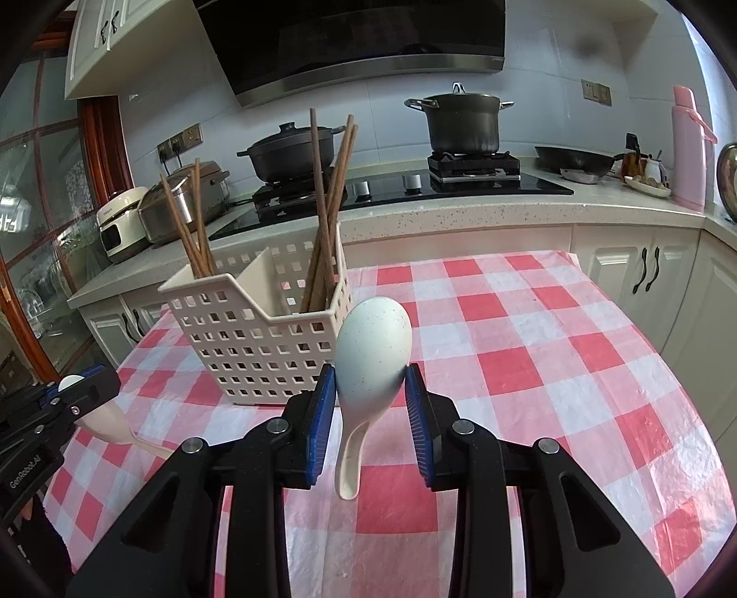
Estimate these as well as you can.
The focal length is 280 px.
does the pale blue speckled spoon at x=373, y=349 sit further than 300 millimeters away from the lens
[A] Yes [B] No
[B] No
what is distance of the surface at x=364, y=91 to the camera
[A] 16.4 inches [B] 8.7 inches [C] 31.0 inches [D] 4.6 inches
[C] 31.0 inches
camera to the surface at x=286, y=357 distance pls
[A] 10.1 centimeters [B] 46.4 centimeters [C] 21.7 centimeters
[C] 21.7 centimeters
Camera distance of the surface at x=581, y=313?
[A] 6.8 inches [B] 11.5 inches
[B] 11.5 inches
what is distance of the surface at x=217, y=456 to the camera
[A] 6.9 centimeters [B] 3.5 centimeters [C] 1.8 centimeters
[A] 6.9 centimeters
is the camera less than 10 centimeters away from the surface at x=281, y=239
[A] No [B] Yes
[A] No
